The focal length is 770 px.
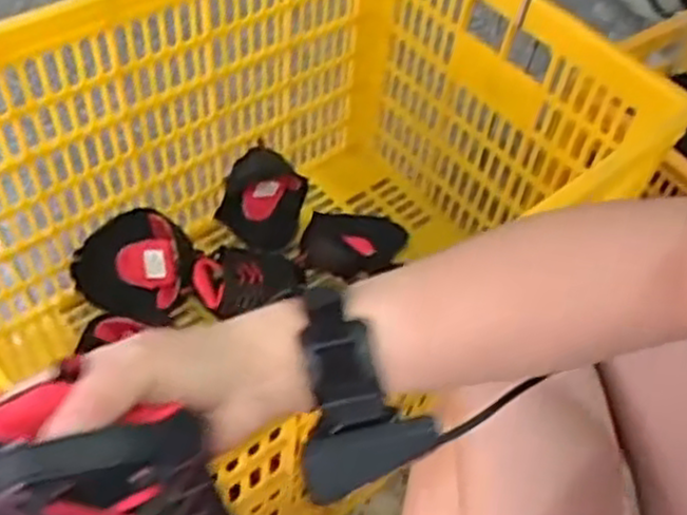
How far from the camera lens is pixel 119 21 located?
793 millimetres

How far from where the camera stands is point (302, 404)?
1.236ft

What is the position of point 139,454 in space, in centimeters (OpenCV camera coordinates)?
(-8.3, 8.0, 31.8)

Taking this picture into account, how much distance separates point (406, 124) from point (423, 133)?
0.041m

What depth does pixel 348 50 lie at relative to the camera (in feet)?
3.513

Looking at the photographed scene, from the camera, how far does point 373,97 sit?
114.8cm

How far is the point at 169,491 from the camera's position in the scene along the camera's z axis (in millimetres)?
324

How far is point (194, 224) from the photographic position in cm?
108.9

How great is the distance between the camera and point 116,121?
0.890 m

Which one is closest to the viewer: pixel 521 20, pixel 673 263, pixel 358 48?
pixel 673 263

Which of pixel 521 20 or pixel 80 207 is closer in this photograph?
pixel 521 20

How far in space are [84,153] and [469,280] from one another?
0.648 meters

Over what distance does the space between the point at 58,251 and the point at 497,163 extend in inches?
22.24

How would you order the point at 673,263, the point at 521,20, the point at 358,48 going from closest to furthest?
the point at 673,263 → the point at 521,20 → the point at 358,48

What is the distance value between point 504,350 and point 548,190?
1.972ft

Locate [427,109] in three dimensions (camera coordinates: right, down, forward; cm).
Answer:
(11.9, -20.9, 108.4)

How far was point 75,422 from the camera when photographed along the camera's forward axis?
317mm

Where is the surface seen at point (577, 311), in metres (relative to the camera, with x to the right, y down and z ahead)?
(0.111, 0.026, 0.362)

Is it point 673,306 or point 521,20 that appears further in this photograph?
point 521,20

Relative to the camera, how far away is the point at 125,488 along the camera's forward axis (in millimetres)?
317

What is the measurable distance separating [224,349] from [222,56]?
646 mm

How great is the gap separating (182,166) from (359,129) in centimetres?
30.0
